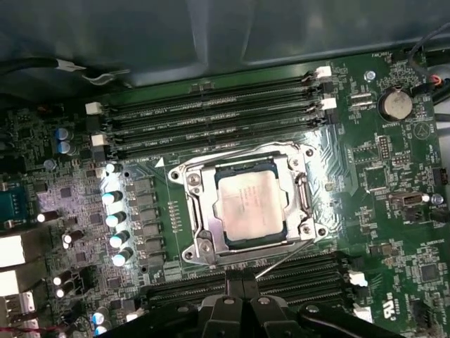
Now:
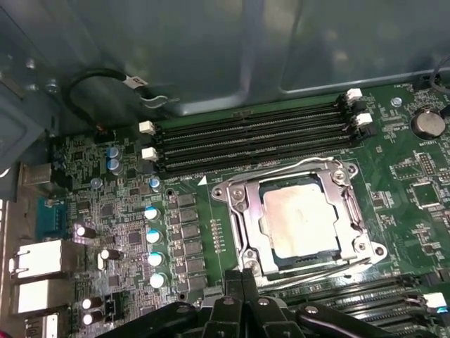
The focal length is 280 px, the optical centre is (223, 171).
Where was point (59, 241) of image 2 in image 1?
[19, 237]
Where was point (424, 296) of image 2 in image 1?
[349, 274]
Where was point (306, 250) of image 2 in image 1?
[256, 233]
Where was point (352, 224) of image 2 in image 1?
[301, 209]
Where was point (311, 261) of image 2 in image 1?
[259, 242]
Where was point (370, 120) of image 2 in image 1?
[334, 105]
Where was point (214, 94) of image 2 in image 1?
[168, 67]
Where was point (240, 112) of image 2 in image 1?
[199, 84]
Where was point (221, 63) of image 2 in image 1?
[170, 44]
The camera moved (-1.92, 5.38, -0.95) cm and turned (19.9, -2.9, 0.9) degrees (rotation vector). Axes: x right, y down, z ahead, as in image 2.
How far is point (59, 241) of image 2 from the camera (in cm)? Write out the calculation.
Same point in image 1: (19, 237)
Lens distortion: small
Corrected for the turn = (19, 237) rotated by (-19.9, 2.9, -0.9) degrees = (12, 353)
Shift in y = 353 - 241 = 112 px
Pixels from centre = 353 - 171 = 182 px
Depth = (focal length * move down - pixels from centre * move ahead) / shift = (280 * 5.38 - 182 * (-0.95)) / 112 = (1506.4 - (-172.9)) / 112 = 1679.3 / 112 = 15.0 cm
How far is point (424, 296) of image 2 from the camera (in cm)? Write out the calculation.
Same point in image 1: (349, 274)
Lens distortion: small
Corrected for the turn = (349, 274) rotated by (-19.9, 2.9, -0.9) degrees = (401, 409)
Shift in y = 409 - 296 = 113 px
Pixels from centre = 409 - 171 = 238 px
Depth = (focal length * move down - pixels from centre * move ahead) / shift = (280 * 5.38 - 238 * (-0.95)) / 113 = (1506.4 - (-226.1)) / 113 = 1732.5 / 113 = 15.3 cm
